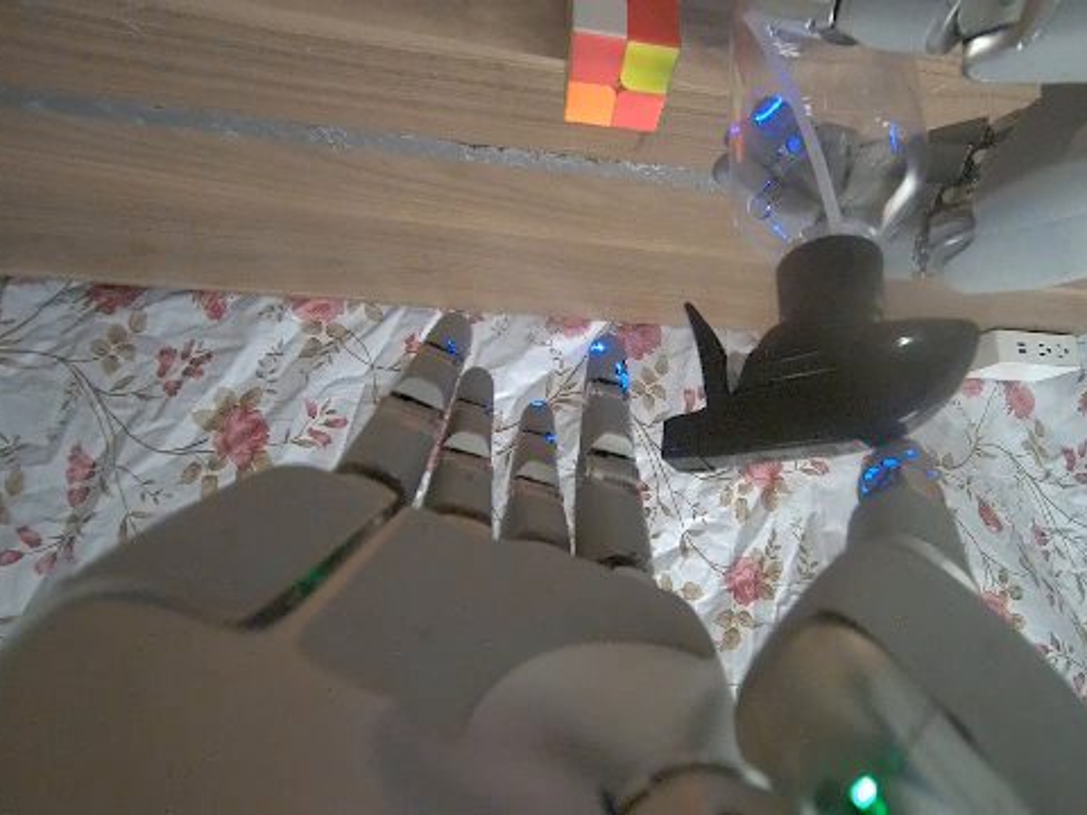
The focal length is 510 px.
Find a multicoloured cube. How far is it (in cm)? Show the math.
Pixel: (642, 57)
Edge pixels: (572, 60), (674, 66)
Span in the image = sqrt((674 - 572)**2 + (66 - 60)**2) = 102 px
Actual span ~ 4.7 cm
Depth = focal length * actual span / span in the image = 510 * 4.7 / 102 = 23.5 cm
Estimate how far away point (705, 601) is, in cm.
57.3
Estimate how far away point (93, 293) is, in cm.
53.5
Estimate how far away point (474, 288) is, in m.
0.54
